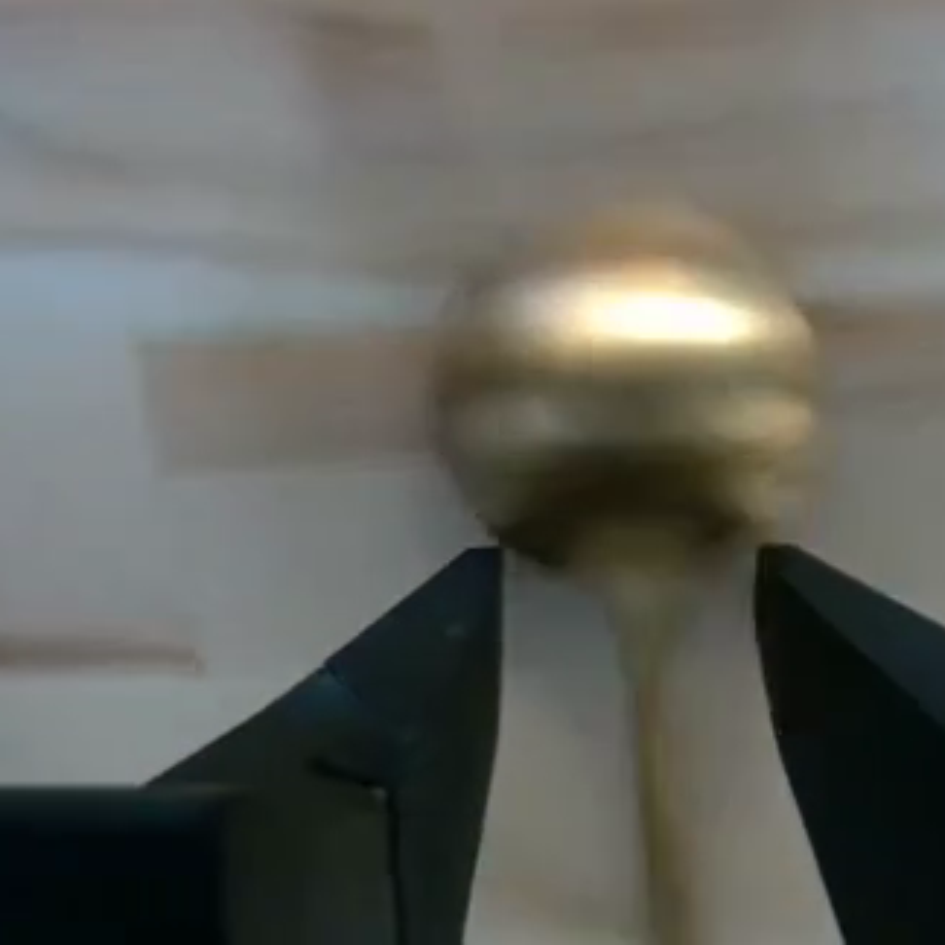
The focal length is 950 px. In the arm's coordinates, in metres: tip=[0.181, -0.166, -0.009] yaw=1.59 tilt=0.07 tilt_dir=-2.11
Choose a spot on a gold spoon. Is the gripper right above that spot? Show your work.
Gold spoon: pixel (628, 377)
Where the gripper would land: (638, 592)
Error right in the image ≈ -0.002 m
Error up in the image ≈ 0.027 m
Image right, in the arm's axes = (cos(yaw), sin(yaw)) = (cos(1.59), sin(1.59)) = (-0.019, 1.000)
Image up, in the arm's axes = (-sin(yaw), cos(yaw)) = (-1.000, -0.019)
Move = error right · image right + error up · image up = -0.002 · (-0.019, 1.000) + 0.027 · (-1.000, -0.019) = (-0.027, -0.003) m
New position = tip + move = (0.181, -0.166) + (-0.027, -0.003) = (0.154, -0.169) m
Distance to move = √((-0.027)² + (-0.003)²) = 0.027 m
Lined up (within 0.02 m)? 0.027 ≥ 0.02, so no
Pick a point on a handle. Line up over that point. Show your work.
Handle: pixel (657, 753)
Where the gripper would land: (638, 592)
Error right in the image ≈ 0.003 m
Error up in the image ≈ -0.024 m
Image right, in the arm's axes = (cos(yaw), sin(yaw)) = (cos(1.59), sin(1.59)) = (-0.019, 1.000)
Image up, in the arm's axes = (-sin(yaw), cos(yaw)) = (-1.000, -0.019)
Move = error right · image right + error up · image up = 0.003 · (-0.019, 1.000) + (-0.024) · (-1.000, -0.019) = (0.024, 0.003) m
New position = tip + move = (0.181, -0.166) + (0.024, 0.003) = (0.205, -0.163) m
Distance to move = √(0.024² + 0.003²) = 0.024 m
Lined up before moving (within 0.02 m)? 0.024 ≥ 0.02, so no
